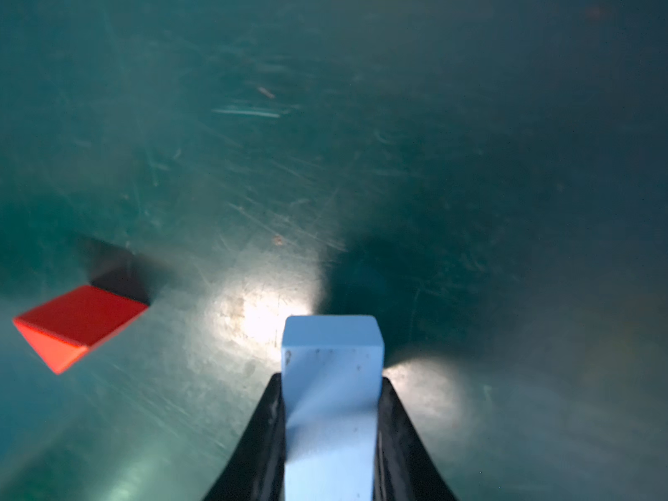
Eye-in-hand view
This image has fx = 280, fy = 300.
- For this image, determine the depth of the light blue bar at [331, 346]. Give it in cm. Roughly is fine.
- That's 8 cm.
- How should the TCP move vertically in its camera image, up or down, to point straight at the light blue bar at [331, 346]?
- Should be up.
